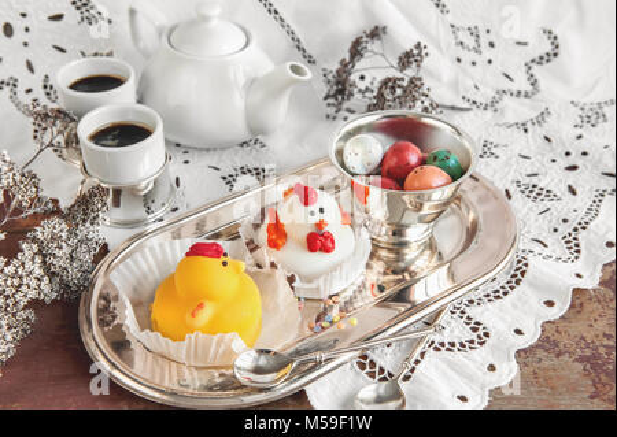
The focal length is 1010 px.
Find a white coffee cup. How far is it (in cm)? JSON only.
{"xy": [126, 155], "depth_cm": 71.0}
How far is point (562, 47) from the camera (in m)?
0.930
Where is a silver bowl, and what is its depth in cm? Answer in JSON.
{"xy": [402, 206], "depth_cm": 70.7}
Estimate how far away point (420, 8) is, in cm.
89.8
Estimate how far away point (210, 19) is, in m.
0.772
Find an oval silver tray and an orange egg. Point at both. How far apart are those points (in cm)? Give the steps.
Oval silver tray: pixel (376, 311), depth ≈ 68.3 cm
Orange egg: pixel (427, 178), depth ≈ 70.7 cm
Difference in the image plane ≈ 9.9 cm
Depth difference = 70.7 − 68.3 = 2.4 cm
Straight-line distance = √(difference in the image plane² + depth difference²) = √(9.9² + 2.4²) = 10.2 cm
